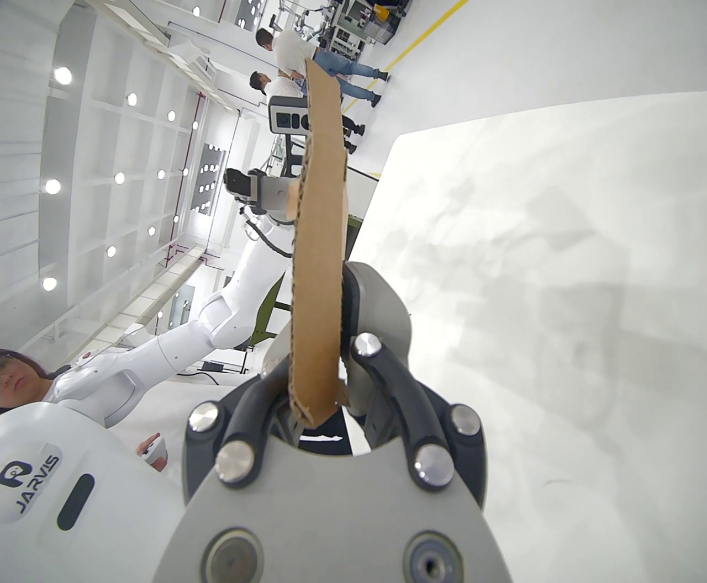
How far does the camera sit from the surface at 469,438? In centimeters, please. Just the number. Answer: 6.4
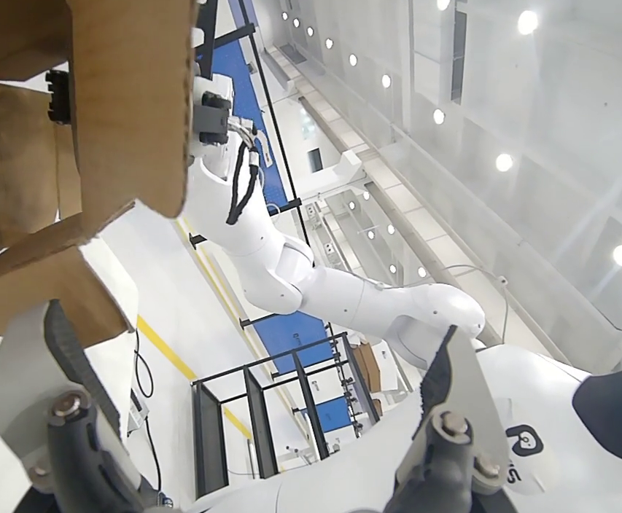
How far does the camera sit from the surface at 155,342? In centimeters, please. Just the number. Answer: 190.0
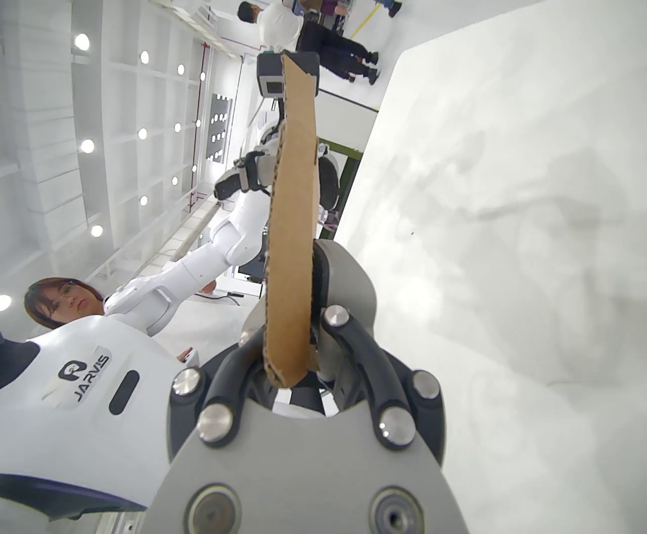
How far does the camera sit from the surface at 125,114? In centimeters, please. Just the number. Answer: 402.8
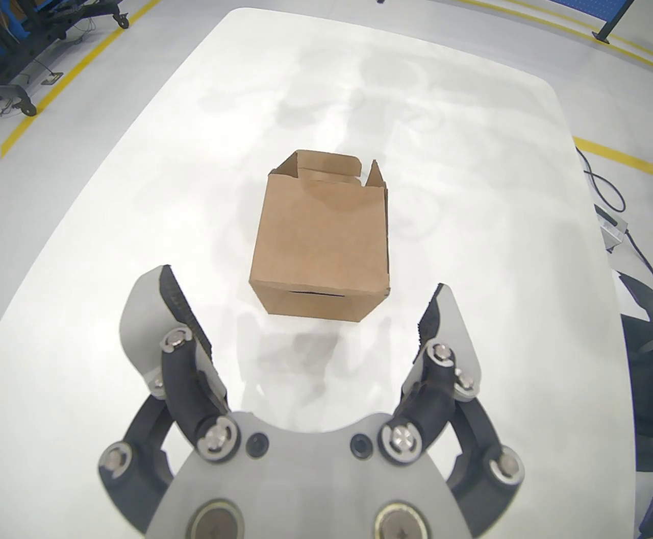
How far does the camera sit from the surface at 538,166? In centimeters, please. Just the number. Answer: 30.3
